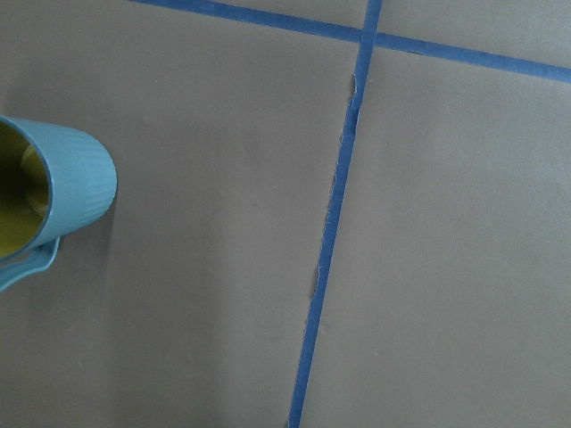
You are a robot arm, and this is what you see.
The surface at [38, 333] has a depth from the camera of 13.2 in.
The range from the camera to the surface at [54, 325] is 13.2 in.
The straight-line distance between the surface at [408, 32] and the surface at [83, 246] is 11.8 in.
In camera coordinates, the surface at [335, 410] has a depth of 13.8 in.
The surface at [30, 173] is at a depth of 12.3 in.
